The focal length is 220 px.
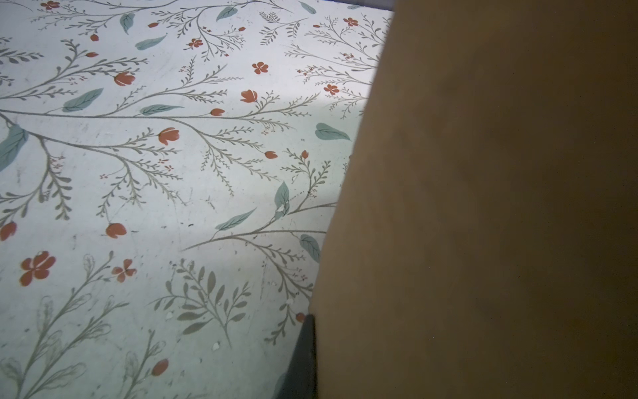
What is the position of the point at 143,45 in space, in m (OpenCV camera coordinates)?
(-0.170, -0.139, 0.215)

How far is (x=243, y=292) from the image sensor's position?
13.6 cm

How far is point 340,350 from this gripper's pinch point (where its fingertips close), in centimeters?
3.3

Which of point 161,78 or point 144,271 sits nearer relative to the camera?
point 144,271

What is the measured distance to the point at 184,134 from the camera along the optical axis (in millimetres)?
179

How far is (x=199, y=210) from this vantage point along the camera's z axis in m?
0.15

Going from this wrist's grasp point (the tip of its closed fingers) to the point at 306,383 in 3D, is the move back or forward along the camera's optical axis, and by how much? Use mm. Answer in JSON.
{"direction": "back", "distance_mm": 32}

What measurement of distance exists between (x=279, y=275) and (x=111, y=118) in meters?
0.18

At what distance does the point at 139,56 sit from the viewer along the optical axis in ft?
0.68

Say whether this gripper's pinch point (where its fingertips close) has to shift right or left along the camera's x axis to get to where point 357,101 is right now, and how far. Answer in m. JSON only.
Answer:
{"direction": "right", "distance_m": 0.039}

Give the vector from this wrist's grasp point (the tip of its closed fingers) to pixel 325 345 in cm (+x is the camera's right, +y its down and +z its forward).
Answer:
(0.3, -0.5, -1.9)

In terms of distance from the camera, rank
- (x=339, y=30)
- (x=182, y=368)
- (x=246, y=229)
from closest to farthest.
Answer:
(x=182, y=368) < (x=246, y=229) < (x=339, y=30)

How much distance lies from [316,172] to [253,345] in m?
0.12

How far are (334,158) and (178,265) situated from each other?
133 millimetres

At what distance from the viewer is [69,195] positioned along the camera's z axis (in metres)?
0.15

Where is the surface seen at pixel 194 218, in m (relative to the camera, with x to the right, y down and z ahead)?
(-0.085, 0.012, 0.151)

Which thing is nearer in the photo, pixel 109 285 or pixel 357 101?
pixel 109 285

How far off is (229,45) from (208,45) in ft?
0.07

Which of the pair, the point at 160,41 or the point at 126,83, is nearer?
the point at 126,83

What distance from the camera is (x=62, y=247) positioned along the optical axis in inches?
5.23

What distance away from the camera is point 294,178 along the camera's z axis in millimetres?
176

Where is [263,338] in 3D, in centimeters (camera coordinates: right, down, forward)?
(-3.2, 7.4, 12.8)

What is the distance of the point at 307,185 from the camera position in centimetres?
17.5

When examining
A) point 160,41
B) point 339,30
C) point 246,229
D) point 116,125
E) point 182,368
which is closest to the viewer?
point 182,368

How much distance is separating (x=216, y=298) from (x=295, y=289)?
4.7cm

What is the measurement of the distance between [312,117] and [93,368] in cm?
20.6

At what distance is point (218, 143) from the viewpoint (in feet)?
0.59
